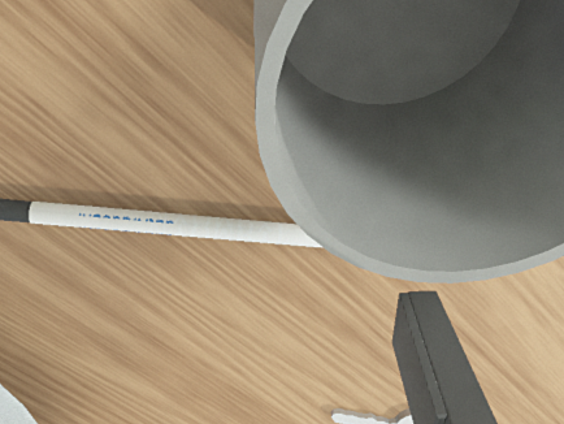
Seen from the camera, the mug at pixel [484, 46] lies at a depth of 0.16 metres.
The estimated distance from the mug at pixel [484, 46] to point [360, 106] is 0.04 metres.
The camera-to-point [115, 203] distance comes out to 0.19 metres.
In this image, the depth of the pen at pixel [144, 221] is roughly 0.19 metres.
